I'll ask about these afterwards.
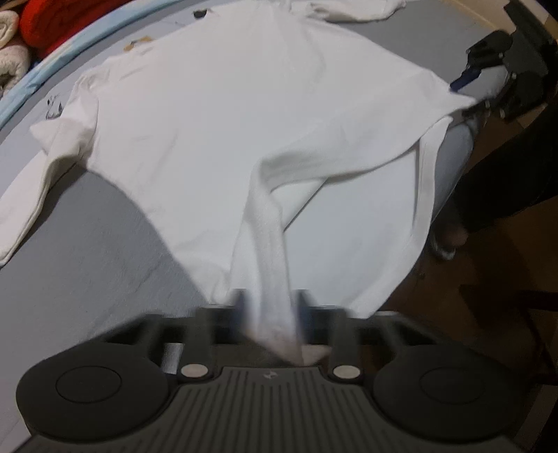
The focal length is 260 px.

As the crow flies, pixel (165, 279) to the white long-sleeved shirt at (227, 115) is 0.171 m.
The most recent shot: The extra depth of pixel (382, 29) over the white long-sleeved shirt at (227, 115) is 0.099 m.
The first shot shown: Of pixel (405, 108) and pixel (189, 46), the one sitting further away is pixel (189, 46).
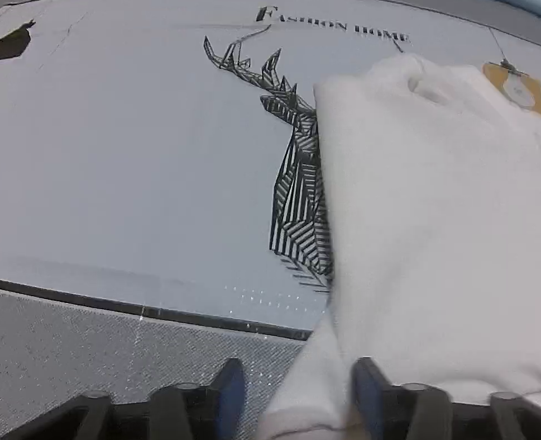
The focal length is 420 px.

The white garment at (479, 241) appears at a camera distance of 0.192 m.
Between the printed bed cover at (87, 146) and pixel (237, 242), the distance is 0.116 m.
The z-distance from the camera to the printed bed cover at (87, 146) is 0.233 m.
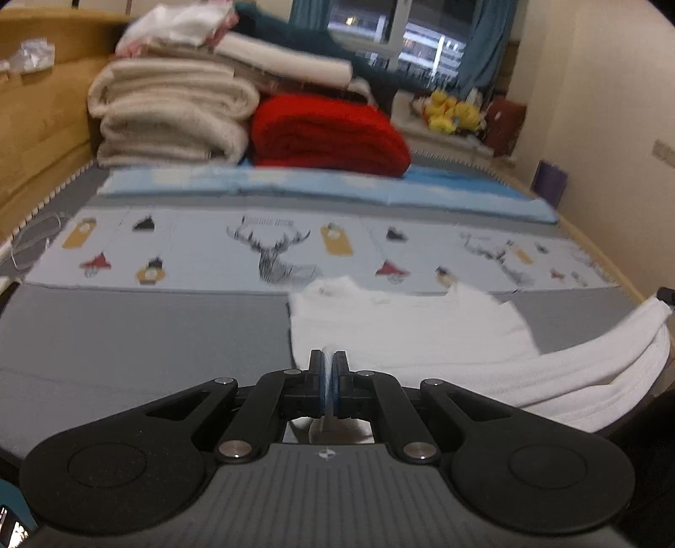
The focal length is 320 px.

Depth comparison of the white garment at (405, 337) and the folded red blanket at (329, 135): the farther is the folded red blanket.
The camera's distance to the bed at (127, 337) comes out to 0.402 m.
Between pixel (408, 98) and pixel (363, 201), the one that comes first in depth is pixel (363, 201).
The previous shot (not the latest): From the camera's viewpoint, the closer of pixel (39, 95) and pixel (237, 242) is pixel (237, 242).
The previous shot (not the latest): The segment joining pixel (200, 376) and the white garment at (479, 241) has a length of 0.149 m.
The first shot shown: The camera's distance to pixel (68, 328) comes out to 0.172 m.
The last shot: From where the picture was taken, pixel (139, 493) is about 0.040 m away.
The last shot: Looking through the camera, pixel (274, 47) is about 0.858 m away.
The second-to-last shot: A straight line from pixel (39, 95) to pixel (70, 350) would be 0.197 m long.
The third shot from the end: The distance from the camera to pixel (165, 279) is 0.190 m.
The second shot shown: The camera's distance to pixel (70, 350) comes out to 0.165 m.
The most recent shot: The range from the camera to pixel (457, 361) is 0.482 m.
